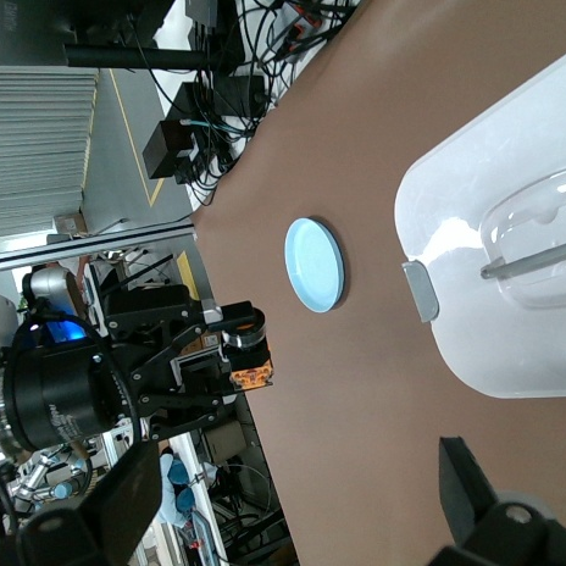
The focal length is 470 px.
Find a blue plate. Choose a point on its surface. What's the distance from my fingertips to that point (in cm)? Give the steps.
Where the fingertips would meet: pixel (299, 447), depth ≈ 16.4 cm
Blue plate: pixel (312, 255), depth ≈ 92.2 cm
Forward = object depth − fingertip depth = 92.2 − 16.4 = 75.8 cm
Right of the fingertips ≈ -2.4 cm
Down from the fingertips ≈ -9.8 cm
Distance = √(forward² + right² + down²) = √(75.8² + (-2.4)² + (-9.8)²) = 76.5 cm
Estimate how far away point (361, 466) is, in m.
0.96
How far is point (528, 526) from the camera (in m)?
0.10
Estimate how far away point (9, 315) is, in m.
0.37
